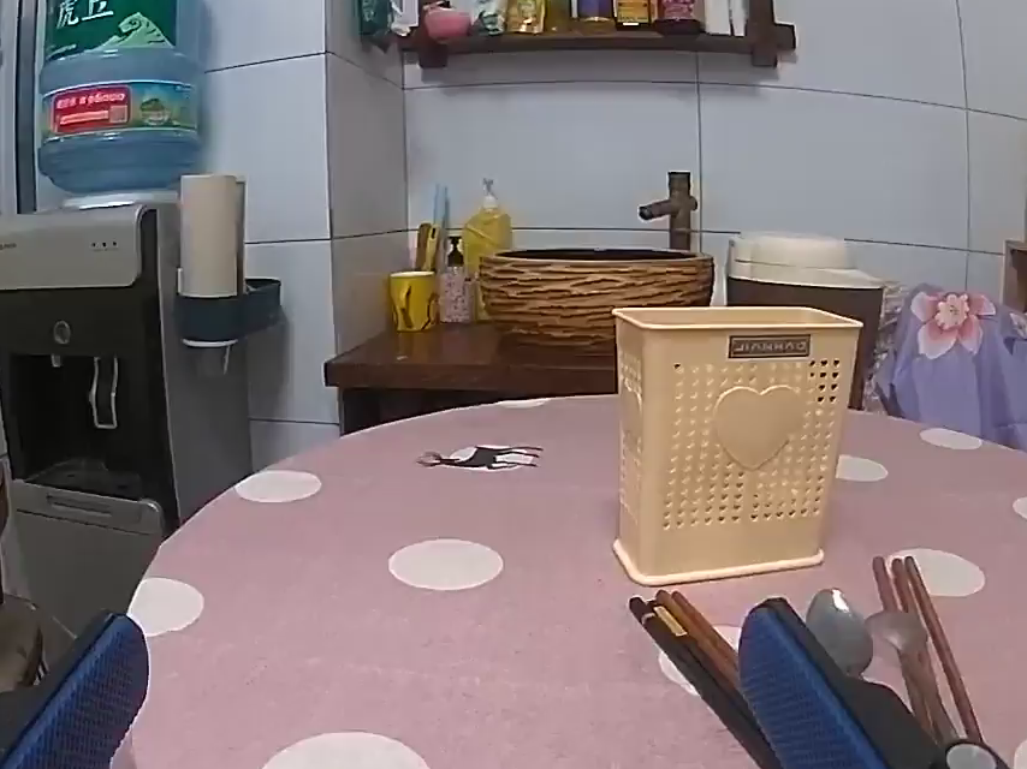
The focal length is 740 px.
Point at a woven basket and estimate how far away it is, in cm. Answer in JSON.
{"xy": [544, 296], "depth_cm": 105.2}
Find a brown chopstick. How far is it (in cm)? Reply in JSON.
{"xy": [918, 589], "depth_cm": 36.5}
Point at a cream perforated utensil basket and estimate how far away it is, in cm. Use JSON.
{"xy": [730, 399], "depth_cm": 38.6}
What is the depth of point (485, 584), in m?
0.431
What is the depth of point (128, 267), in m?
0.893
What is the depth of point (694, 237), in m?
1.366
